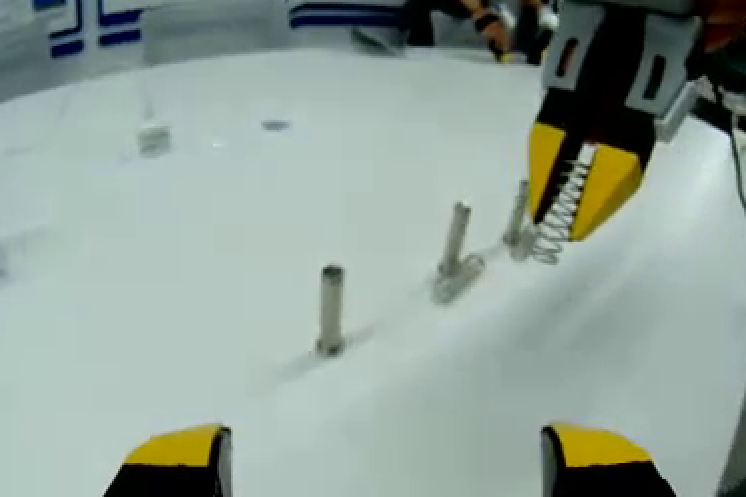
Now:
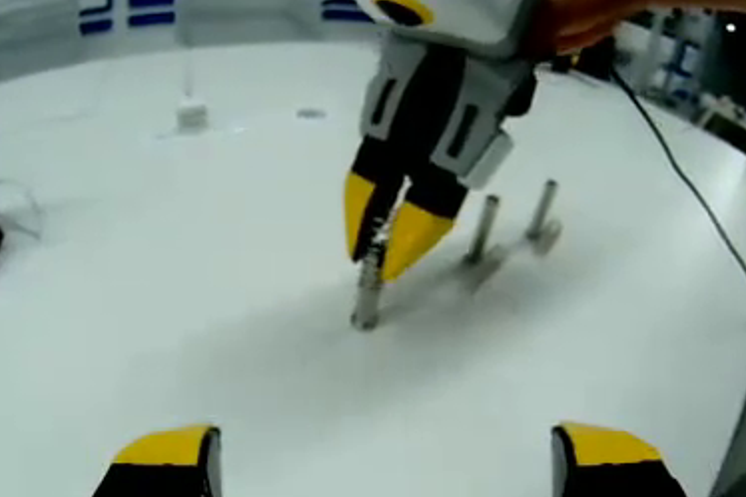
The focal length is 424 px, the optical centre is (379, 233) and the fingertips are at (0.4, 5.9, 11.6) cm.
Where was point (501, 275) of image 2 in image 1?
[479, 285]
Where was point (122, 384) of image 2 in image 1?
[90, 420]
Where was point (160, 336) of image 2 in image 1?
[126, 370]
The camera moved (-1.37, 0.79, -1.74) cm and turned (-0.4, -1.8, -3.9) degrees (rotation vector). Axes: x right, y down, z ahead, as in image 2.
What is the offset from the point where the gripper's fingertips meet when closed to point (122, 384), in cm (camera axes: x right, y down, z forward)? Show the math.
Match in image 1: (90, 420)
Lens distortion: too large to triangulate
Estimated depth ≈ 18.9 cm
Right of the camera ≈ -14.0 cm
Down from the camera ≈ 8.2 cm
From the fingertips = (right, down, depth) − fingertips = (-14.0, 8.2, 18.9) − (0.4, 5.9, 11.6) = (-14.4, 2.3, 7.3) cm
Between the fingers? no
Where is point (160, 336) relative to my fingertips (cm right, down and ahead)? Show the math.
Match in image 1: (126, 370)
Lens distortion: too large to triangulate
Estimated depth ≈ 22.2 cm
Right of the camera ≈ -13.0 cm
Down from the camera ≈ 6.1 cm
From the fingertips = (right, down, depth) − fingertips = (-13.0, 6.1, 22.2) − (0.4, 5.9, 11.6) = (-13.4, 0.2, 10.6) cm
Between the fingers? no
